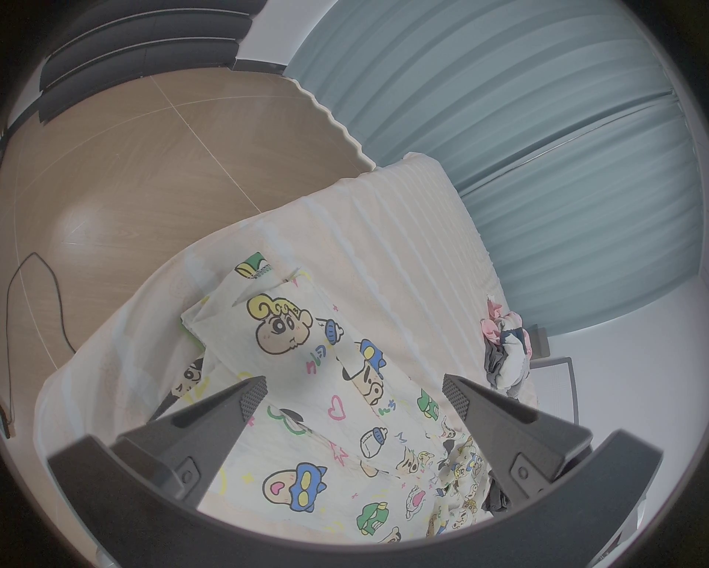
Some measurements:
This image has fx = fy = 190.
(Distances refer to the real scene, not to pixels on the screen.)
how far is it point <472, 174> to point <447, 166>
173 mm
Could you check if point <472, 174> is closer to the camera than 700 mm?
Nope
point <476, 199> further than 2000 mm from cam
Nope
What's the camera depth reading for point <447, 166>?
1075 mm
